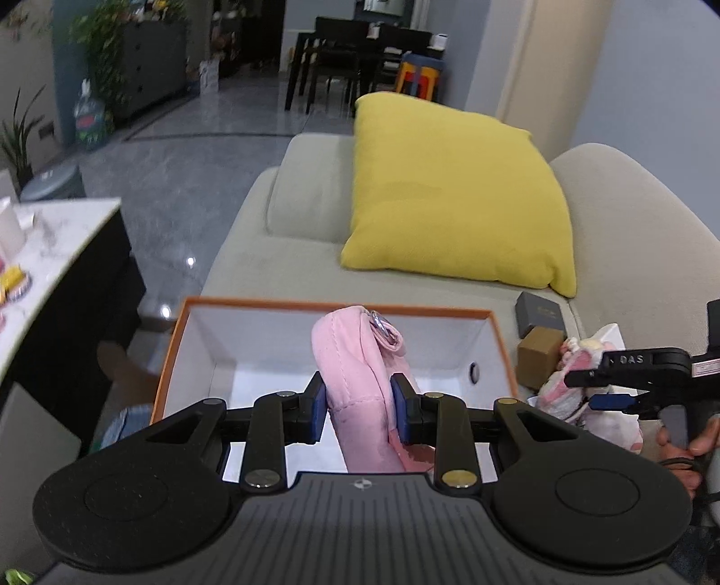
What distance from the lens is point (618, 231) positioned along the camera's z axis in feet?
1.603

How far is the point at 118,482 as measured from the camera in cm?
4.7

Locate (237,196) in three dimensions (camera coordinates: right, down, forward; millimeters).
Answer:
(-578, -485, 1442)

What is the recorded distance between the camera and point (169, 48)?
2.113 meters

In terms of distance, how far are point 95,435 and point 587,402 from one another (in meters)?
1.007

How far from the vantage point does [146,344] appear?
82.0 cm

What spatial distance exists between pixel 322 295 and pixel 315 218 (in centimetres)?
18.7

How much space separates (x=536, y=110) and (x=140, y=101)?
3169 mm

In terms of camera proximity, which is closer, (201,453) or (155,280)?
(201,453)

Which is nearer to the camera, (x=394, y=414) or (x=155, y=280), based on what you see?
(x=394, y=414)

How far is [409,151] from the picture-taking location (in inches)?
19.97

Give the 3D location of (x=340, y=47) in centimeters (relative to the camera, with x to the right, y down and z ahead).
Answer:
(-17.8, -216.9, 227.5)

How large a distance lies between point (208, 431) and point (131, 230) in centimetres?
153.2

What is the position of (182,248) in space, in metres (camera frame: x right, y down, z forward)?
(-0.691, -0.202, 1.157)

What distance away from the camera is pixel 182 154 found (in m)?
1.741

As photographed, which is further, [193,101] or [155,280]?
[193,101]

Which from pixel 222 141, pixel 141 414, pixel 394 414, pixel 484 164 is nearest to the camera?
pixel 394 414

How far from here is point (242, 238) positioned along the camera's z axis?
580 mm

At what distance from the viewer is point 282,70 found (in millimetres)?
3599

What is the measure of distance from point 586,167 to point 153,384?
998mm

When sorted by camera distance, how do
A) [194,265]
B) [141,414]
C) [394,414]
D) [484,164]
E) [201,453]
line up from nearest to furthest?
1. [201,453]
2. [394,414]
3. [141,414]
4. [484,164]
5. [194,265]

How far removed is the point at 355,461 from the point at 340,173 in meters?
0.579

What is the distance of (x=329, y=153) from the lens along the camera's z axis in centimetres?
63.9
